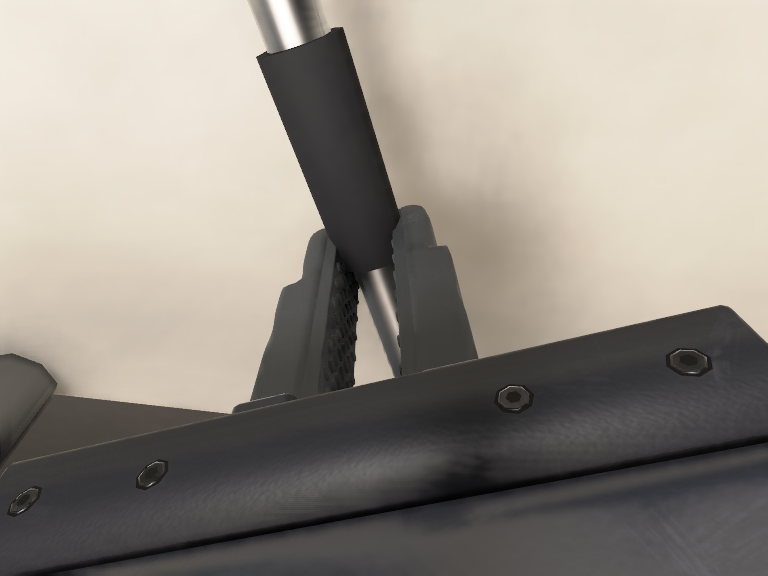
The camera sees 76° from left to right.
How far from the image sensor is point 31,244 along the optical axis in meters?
0.252

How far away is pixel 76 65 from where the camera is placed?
20.5cm

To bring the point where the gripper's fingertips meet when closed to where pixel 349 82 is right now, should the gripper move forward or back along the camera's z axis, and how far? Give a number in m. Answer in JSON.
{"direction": "back", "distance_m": 0.040}

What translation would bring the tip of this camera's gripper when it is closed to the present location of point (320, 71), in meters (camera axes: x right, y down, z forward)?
(-0.011, -0.035, -0.045)

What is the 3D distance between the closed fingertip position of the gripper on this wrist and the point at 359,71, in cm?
9.5

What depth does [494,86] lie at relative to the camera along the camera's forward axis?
0.213 metres

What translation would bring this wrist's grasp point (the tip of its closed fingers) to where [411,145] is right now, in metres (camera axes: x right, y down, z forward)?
(0.016, -0.052, 0.071)

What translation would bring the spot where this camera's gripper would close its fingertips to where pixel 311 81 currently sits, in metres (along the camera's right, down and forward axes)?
(-0.013, -0.033, -0.044)

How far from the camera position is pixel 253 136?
0.732 ft

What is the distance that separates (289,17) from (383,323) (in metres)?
0.088

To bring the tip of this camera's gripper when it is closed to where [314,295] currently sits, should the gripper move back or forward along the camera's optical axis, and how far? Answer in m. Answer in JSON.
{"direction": "back", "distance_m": 0.036}

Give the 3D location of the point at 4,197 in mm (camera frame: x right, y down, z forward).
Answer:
(-184, -44, 237)

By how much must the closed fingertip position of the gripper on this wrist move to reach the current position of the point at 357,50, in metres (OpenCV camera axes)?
(-0.008, -0.085, 0.049)

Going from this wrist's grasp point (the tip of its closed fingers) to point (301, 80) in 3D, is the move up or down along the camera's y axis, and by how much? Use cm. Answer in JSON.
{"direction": "up", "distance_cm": 3.3}

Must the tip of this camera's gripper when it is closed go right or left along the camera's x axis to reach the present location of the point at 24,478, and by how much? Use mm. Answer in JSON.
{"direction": "left", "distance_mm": 52}

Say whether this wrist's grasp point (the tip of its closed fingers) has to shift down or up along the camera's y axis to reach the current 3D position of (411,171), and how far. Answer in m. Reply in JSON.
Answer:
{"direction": "up", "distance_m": 0.042}

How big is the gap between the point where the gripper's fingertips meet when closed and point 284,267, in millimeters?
118

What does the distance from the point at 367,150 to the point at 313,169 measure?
0.015 metres

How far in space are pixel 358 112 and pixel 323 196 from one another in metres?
0.023

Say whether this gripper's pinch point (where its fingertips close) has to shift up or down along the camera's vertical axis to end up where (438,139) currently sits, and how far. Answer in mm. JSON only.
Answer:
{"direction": "up", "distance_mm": 55}
